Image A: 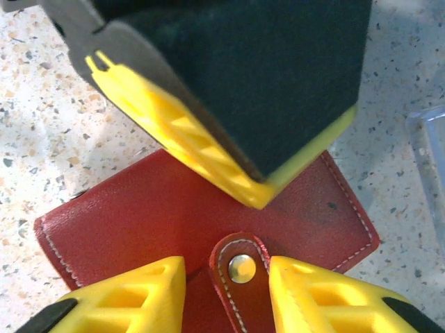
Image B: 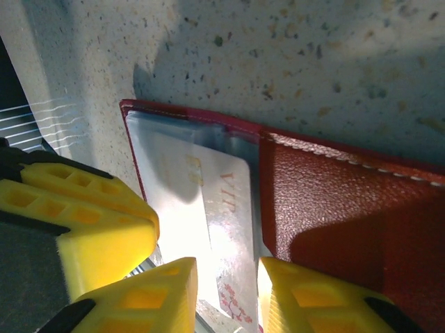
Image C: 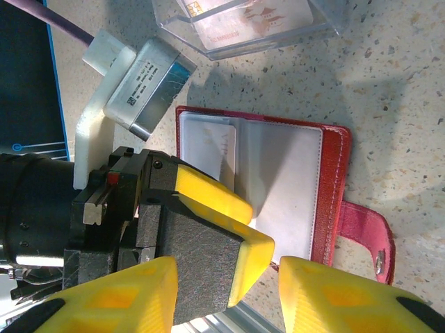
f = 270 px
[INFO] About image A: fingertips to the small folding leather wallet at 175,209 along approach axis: 1.2 cm
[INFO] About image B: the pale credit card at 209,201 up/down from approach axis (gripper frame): up by 1.5 cm
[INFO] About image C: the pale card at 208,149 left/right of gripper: left
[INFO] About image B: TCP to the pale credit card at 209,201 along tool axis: 2.1 cm
